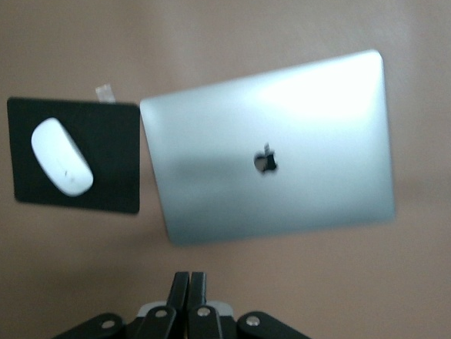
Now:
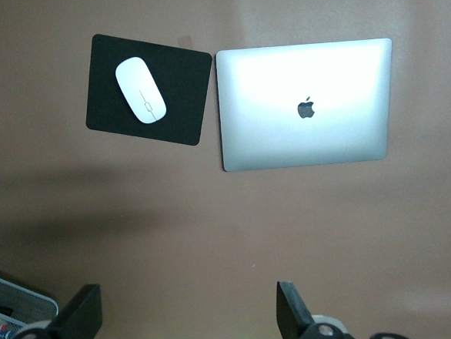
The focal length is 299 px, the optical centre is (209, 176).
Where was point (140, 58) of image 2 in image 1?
[56, 120]
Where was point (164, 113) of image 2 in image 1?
[91, 181]
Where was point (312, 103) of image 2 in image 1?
[272, 151]
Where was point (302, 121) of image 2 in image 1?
[262, 176]
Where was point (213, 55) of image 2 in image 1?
[138, 105]
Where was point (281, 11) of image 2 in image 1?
[216, 37]
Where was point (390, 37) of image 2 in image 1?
[378, 47]
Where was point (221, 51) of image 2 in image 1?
[144, 99]
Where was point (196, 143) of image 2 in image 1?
[137, 212]
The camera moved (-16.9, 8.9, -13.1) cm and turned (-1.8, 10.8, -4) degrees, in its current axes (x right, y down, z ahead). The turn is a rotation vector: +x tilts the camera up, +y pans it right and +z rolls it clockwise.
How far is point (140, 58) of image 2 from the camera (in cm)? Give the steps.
Match in image 1: (56, 120)
Lens distortion: small
Without the rotation = (56, 120) rotated by (1.8, -10.8, 4) degrees = (-20, 88)
Disparity in x = -20 - 140 = -160 px
Pixels from centre = -20 - 209 = -229 px
Depth = (focal length · move right - pixels from centre · move ahead) / disparity = (299 · (-16.9) - (-229) · (-13.1)) / (-160) = (-5053.1 - 2999.9) / (-160) = -8053 / (-160) = 50.3 cm
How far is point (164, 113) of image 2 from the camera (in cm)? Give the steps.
Match in image 1: (91, 181)
Lens distortion: small
Without the rotation = (91, 181) rotated by (1.8, -10.8, 4) degrees = (20, 160)
Disparity in x = 20 - 164 = -144 px
Pixels from centre = 20 - 209 = -189 px
Depth = (focal length · move right - pixels from centre · move ahead) / disparity = (299 · (-16.9) - (-189) · (-13.1)) / (-144) = (-5053.1 - 2475.9) / (-144) = -7529 / (-144) = 52.3 cm
